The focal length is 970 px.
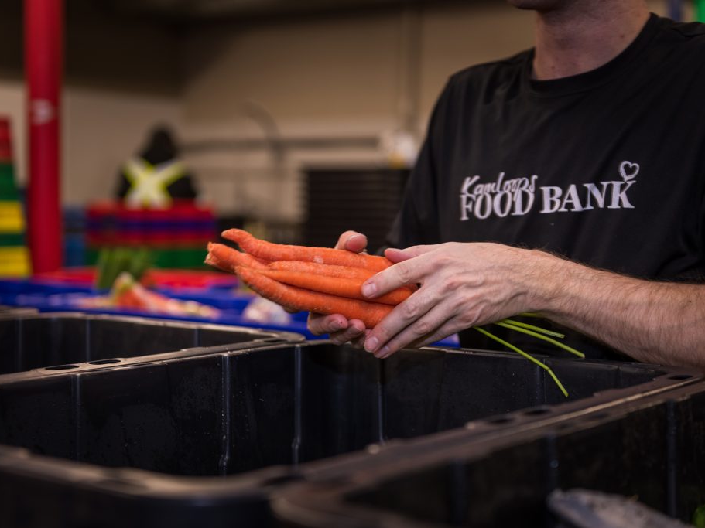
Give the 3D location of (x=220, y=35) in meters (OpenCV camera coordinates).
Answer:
(-1.51, -2.61, 10.98)

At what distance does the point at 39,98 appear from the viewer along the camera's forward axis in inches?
217

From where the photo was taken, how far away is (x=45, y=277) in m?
4.08

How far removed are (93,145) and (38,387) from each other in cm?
956

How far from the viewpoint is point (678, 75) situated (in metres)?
1.68

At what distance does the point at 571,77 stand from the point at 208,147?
954 cm

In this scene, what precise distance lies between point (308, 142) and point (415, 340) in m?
8.96

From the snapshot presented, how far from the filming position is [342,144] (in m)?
9.94

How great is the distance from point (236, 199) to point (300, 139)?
1.06 meters

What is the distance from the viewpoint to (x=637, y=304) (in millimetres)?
1409

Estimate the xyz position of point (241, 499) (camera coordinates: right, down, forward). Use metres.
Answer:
(-0.08, 0.17, 0.69)

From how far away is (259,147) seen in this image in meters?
10.5

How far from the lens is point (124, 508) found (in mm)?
676

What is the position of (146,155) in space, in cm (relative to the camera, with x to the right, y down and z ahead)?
(-198, -104, 929)

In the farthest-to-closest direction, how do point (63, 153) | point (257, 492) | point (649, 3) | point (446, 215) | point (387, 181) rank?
point (63, 153), point (649, 3), point (387, 181), point (446, 215), point (257, 492)

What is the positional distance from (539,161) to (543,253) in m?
0.45

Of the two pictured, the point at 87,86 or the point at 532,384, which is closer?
the point at 532,384

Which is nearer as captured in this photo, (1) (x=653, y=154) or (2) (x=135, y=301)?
(1) (x=653, y=154)

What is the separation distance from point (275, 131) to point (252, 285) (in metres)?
9.12

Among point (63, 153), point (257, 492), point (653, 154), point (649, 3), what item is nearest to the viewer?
point (257, 492)

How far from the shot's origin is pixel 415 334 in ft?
4.28

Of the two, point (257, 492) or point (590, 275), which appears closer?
point (257, 492)

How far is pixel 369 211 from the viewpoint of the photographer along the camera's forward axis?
202 inches
